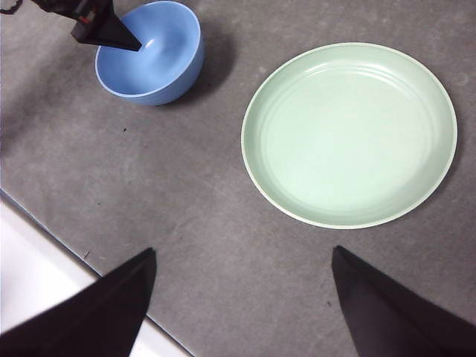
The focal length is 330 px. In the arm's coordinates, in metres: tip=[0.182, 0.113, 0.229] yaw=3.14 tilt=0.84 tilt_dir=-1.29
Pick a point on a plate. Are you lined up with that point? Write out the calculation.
Plate: pixel (349, 134)
Where the gripper would land if lowered vertically: (311, 301)
Gap right in the image ≈ 0.053 m
Gap up in the image ≈ 0.162 m
Image right, in the arm's axes = (cos(yaw), sin(yaw)) = (cos(3.14), sin(3.14)) = (-1.000, 0.002)
Image up, in the arm's axes = (-sin(yaw), cos(yaw)) = (-0.002, -1.000)
Move = gap right × image right + gap up × image up = 0.053 × (-1.000, 0.002) + 0.162 × (-0.002, -1.000) = (-0.053, -0.162) m
Target = tip + move = (0.182, 0.113) + (-0.053, -0.162) = (0.129, -0.049) m
Distance to move = √((-0.053)² + (-0.162)²) = 0.170 m
Lined up (within 0.02 m)? 0.170 ≥ 0.02, so no
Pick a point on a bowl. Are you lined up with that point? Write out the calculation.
Bowl: pixel (160, 44)
Where the gripper would land if lowered vertically: (311, 301)
Gap right in the image ≈ -0.165 m
Gap up in the image ≈ 0.312 m
Image right, in the arm's axes = (cos(yaw), sin(yaw)) = (cos(3.14), sin(3.14)) = (-1.000, 0.002)
Image up, in the arm's axes = (-sin(yaw), cos(yaw)) = (-0.002, -1.000)
Move = gap right × image right + gap up × image up = -0.165 × (-1.000, 0.002) + 0.312 × (-0.002, -1.000) = (0.164, -0.312) m
Target = tip + move = (0.182, 0.113) + (0.164, -0.312) = (0.346, -0.199) m
Distance to move = √(0.164² + (-0.312)²) = 0.352 m
Lined up (within 0.02 m)? 0.352 ≥ 0.02, so no
